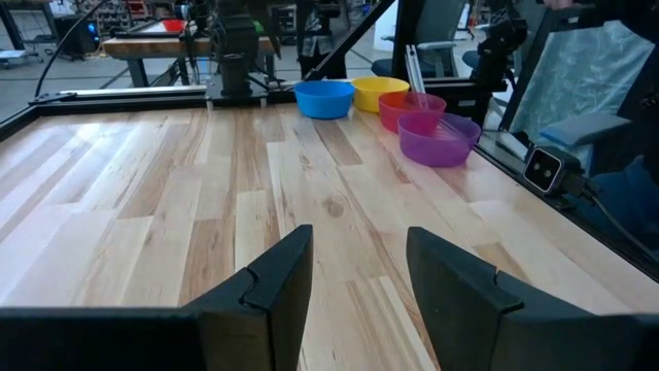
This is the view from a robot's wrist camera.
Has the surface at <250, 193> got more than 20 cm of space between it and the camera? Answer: yes
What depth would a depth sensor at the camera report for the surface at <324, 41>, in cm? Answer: 69.6
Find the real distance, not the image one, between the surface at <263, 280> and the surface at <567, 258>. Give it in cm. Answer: 35.0
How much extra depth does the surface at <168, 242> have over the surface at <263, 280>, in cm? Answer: 26.2
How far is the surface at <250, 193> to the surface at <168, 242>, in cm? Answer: 11.3
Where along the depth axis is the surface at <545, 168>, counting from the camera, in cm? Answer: 39.6
